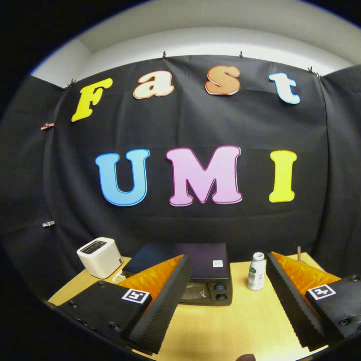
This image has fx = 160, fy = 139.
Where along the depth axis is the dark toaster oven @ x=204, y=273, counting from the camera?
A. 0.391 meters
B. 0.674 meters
A. 0.391 meters
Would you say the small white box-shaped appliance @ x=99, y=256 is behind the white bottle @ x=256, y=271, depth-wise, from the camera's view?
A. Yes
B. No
A. Yes
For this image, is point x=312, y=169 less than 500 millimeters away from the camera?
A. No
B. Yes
A. No
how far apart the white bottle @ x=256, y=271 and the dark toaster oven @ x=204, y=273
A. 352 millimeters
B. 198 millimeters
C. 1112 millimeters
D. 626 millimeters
B. 198 millimeters
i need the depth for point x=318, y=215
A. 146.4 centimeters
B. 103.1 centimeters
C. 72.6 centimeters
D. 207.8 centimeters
C. 72.6 centimeters
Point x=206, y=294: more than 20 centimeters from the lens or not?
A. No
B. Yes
B. Yes
